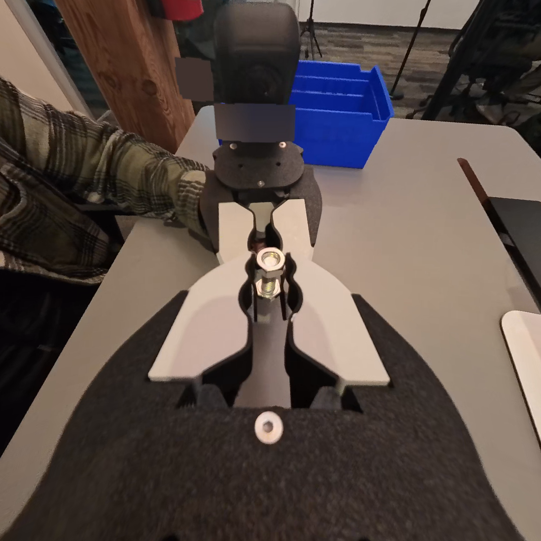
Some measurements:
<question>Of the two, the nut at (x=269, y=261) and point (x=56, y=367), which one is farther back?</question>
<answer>It's point (x=56, y=367).</answer>
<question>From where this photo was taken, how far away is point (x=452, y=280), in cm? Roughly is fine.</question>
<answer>I'd estimate 32 centimeters.</answer>
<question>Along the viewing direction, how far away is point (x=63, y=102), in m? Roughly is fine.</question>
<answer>1.66 meters or so.</answer>
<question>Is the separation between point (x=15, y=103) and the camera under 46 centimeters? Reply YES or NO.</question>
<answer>YES.</answer>
